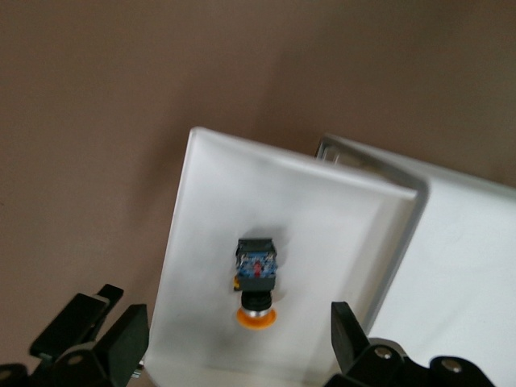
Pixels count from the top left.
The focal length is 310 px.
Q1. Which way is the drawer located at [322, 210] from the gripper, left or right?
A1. right

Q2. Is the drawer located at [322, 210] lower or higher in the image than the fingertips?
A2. higher

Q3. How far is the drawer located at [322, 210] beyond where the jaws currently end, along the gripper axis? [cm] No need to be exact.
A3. about 13 cm

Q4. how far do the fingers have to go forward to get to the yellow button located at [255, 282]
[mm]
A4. about 119 mm

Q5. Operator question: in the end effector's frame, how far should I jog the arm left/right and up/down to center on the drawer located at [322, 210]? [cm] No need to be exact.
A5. 7 cm right, 3 cm up

